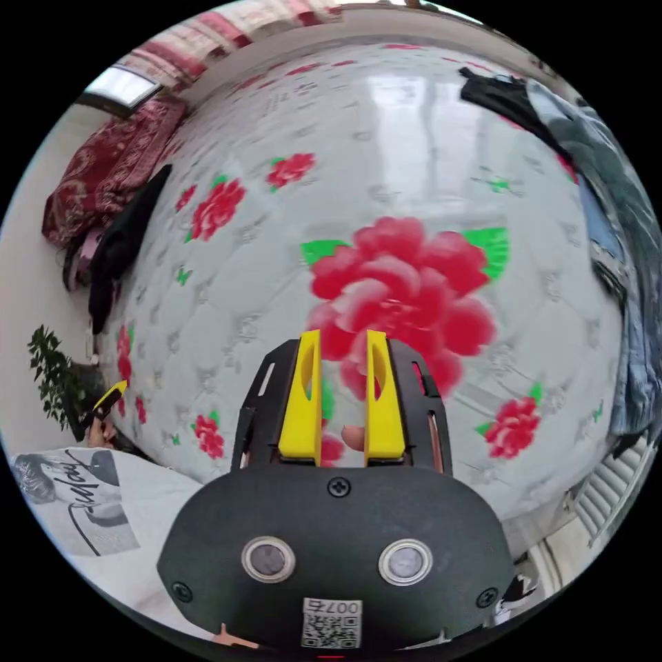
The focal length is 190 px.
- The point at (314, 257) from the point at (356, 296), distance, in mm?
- roughly 75 millimetres
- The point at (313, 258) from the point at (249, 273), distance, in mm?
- roughly 103 millimetres
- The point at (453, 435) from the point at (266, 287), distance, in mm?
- roughly 300 millimetres
